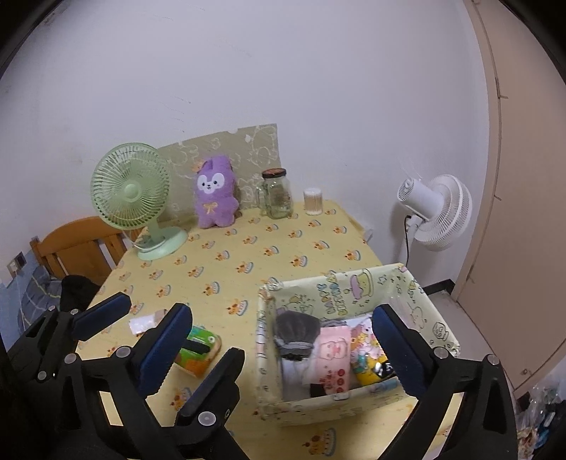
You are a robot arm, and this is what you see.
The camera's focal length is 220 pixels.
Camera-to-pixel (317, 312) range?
11.1 inches
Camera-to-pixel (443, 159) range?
27.6 inches
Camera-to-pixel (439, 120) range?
24.1 inches
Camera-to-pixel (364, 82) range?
21.7 inches
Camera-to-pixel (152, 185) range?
17.4 inches
